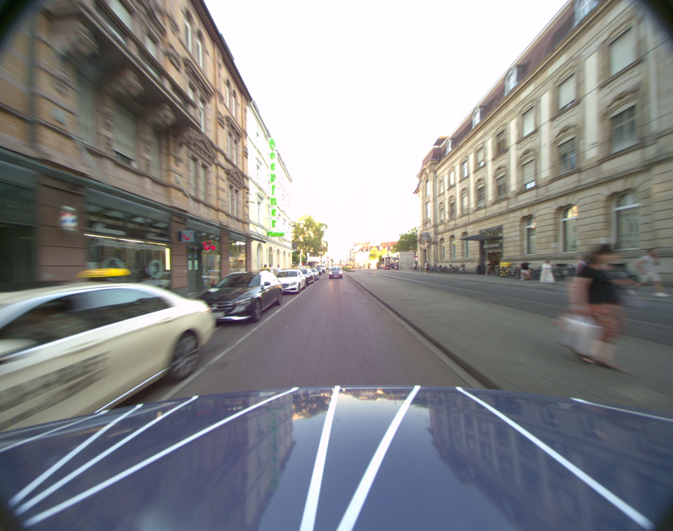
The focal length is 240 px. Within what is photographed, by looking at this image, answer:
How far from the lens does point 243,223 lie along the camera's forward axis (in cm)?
1851

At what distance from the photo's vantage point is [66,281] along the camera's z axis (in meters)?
6.11

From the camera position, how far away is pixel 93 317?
3.38m

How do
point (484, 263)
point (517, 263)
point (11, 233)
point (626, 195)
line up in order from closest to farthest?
point (11, 233)
point (626, 195)
point (517, 263)
point (484, 263)

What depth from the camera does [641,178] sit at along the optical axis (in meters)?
13.0

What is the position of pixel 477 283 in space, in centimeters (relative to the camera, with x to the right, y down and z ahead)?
(1019, 114, 1726)

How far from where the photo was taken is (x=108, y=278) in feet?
23.9

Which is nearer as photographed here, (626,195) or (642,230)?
(642,230)

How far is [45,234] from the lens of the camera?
569 centimetres

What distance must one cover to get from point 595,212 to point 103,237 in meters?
25.3

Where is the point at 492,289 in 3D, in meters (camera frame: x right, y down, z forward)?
(8.75, 1.22, 13.33)

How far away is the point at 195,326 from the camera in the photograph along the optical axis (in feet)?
12.4

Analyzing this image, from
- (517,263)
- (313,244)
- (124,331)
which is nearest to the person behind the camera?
(124,331)

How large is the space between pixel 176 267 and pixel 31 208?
5.03 metres

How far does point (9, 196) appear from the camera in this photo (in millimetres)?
5119

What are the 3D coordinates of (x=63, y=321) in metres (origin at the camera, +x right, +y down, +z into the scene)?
(-2.49, 0.48, 2.15)

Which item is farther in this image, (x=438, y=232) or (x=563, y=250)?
(x=438, y=232)

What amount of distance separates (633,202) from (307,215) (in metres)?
60.1

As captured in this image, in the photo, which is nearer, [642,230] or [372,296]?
[372,296]

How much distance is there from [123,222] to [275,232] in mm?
15635

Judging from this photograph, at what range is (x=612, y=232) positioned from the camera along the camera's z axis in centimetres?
1470

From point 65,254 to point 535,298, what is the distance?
52.0 feet

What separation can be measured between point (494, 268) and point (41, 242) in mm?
36060
